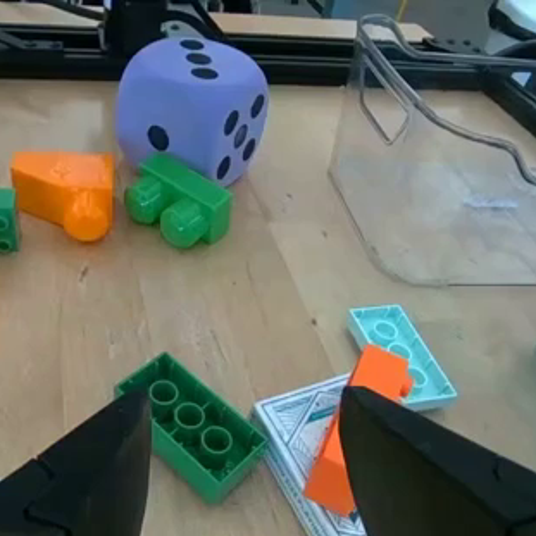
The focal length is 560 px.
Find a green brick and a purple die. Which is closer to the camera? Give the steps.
Green brick: pixel (212, 467), depth: about 23.2 cm
Purple die: pixel (193, 87), depth: about 33.5 cm
Compare the depths: 23.2 < 33.5
Answer: green brick
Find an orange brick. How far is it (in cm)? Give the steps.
Location: (62, 181)
Edge pixels: (62, 152), (62, 224)
Size in the image = 224 - 152 = 72 px
Physical size: about 4.6 cm
Depth = focal length * physical size / size in the image = 560 * 4.6 / 72 = 35.8 cm
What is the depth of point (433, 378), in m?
0.28
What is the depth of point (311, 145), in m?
0.46
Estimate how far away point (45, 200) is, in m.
0.34
